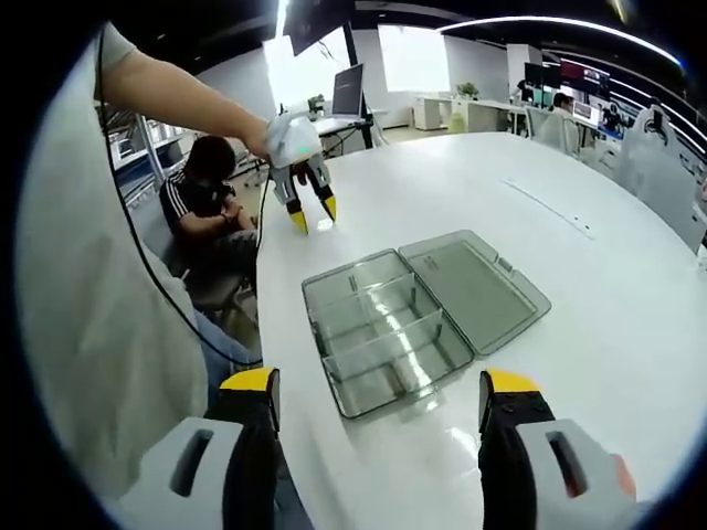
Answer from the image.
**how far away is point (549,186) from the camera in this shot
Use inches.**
Depth: 17.9 inches.

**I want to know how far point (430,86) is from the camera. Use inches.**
142.3 inches.

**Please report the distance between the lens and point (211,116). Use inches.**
Depth: 9.7 inches.

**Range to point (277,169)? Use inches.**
About 12.6 inches.

